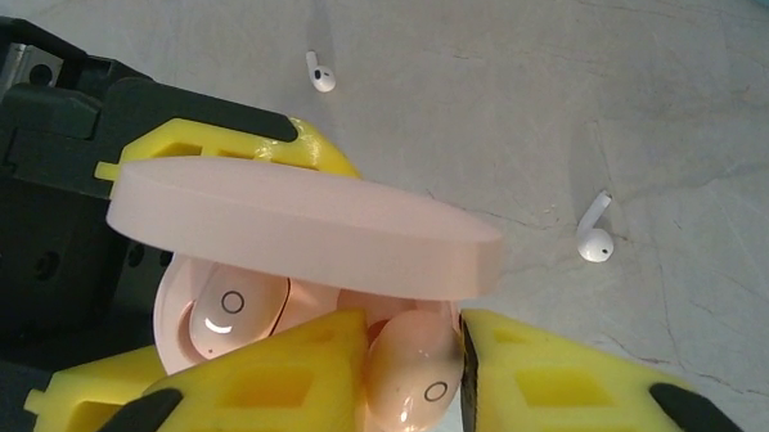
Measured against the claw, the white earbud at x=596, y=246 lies right.
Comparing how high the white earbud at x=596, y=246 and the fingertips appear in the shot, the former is higher.
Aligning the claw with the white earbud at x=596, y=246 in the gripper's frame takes 8.5 centimetres to the right and 7.1 centimetres down.
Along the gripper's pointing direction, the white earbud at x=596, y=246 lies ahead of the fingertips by 11.8 centimetres.
